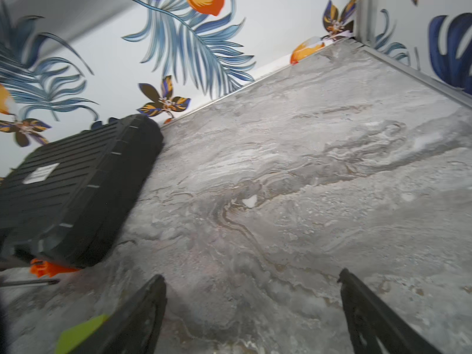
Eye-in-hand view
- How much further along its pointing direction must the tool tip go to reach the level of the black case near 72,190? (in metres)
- 0.196 metres
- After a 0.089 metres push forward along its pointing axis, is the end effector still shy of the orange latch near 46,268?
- yes
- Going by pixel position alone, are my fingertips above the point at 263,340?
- yes
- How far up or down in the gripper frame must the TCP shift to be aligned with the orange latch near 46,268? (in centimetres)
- 14.2 centimetres down
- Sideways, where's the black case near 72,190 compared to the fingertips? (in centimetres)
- 28.1 centimetres left
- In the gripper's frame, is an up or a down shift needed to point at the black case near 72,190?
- down
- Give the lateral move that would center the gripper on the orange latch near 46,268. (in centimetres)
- 28.7 centimetres left
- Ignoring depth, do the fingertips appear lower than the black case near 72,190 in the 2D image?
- yes
